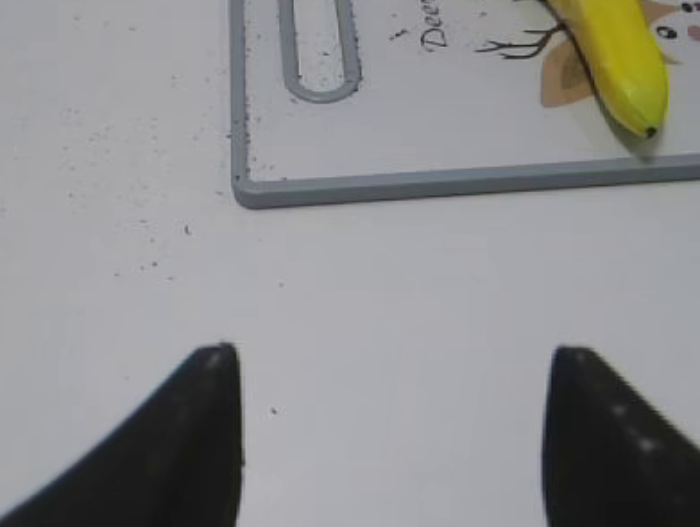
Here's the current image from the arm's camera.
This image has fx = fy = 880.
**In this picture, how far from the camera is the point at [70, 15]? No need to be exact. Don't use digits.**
Forty-nine centimetres.

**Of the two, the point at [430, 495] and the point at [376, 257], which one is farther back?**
The point at [376, 257].

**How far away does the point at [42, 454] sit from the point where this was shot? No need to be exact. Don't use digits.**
Thirty-five centimetres.

